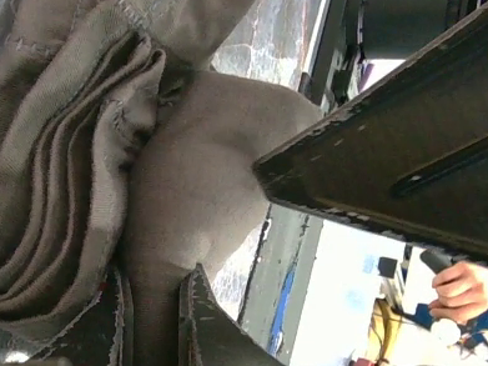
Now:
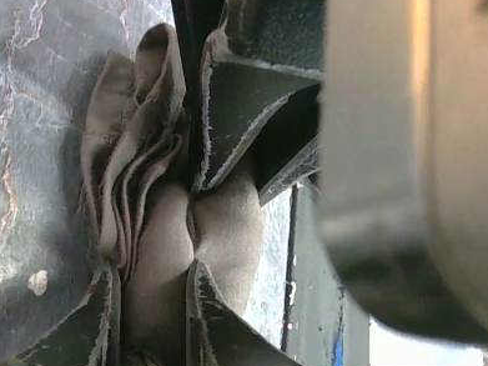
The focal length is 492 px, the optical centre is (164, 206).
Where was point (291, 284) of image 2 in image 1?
[268, 221]
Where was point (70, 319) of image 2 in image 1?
on the gripper
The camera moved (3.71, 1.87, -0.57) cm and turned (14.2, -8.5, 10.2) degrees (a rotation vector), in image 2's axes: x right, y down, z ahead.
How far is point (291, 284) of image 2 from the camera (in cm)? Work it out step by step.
In image 1: (268, 221)
Lens distortion: small
With the camera's turn undone = (268, 221) rotated by (-14.2, 8.5, -10.2) degrees = (365, 322)
Parallax in x = 365 - 291 = 74 px
Pixels from centre = 365 - 164 = 201 px
Depth = (focal length · move right - pixels from centre · move ahead) / parallax = (492 · 3.71 - 201 · (-0.57)) / 74 = (1825.32 - (-114.57)) / 74 = 1939.89 / 74 = 26.2 cm
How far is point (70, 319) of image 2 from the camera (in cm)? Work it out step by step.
In image 1: it moves with the camera, so can't triangulate
Estimated depth ≈ 9.5 cm
